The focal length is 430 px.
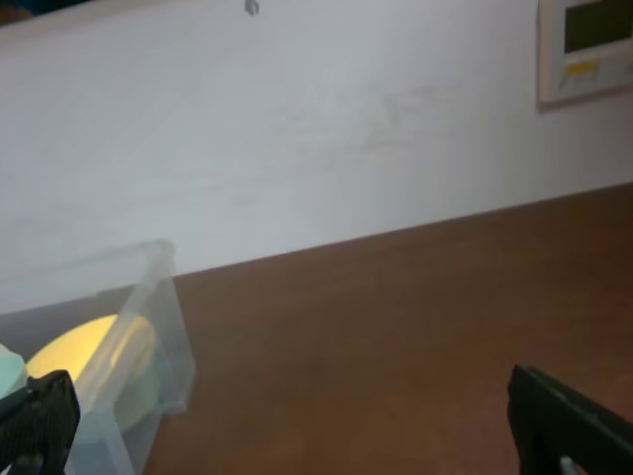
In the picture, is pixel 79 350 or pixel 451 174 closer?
pixel 79 350

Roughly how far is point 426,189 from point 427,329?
24.9 centimetres

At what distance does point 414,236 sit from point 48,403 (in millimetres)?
568

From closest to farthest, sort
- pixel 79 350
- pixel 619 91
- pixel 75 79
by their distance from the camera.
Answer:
pixel 79 350
pixel 75 79
pixel 619 91

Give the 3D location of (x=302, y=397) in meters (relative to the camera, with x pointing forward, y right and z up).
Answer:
(0.375, -0.013, -0.140)

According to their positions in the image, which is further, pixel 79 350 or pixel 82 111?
pixel 82 111

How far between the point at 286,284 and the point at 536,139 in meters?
0.385

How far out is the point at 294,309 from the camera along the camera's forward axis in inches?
19.94

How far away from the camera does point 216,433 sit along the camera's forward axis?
355 mm

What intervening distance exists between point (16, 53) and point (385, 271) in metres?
0.546

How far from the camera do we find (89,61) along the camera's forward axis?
522 millimetres

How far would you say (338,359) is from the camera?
412 millimetres

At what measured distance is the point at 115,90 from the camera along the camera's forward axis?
1.764ft

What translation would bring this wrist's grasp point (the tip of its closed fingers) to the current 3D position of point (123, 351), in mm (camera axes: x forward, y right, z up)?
(179, -120, -41)

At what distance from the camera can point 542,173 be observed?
0.613m

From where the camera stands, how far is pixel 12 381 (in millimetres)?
257

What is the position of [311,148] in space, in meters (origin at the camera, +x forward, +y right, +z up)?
(0.583, -0.007, 0.121)

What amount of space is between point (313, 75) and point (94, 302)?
37.3 centimetres

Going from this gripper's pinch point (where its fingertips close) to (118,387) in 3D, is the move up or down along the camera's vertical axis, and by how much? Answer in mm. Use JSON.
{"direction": "down", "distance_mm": 63}

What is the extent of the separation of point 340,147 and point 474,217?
0.721 ft

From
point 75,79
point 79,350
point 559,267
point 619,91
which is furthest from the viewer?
point 619,91

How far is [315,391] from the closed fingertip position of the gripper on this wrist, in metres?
0.302

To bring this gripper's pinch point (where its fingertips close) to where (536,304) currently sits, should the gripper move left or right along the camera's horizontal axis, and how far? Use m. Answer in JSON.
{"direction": "right", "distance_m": 0.220}

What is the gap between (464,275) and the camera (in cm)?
50.2

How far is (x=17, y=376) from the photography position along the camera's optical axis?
0.854 feet

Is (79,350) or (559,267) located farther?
(559,267)

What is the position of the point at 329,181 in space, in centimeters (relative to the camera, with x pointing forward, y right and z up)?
(60.3, 1.6, 7.9)
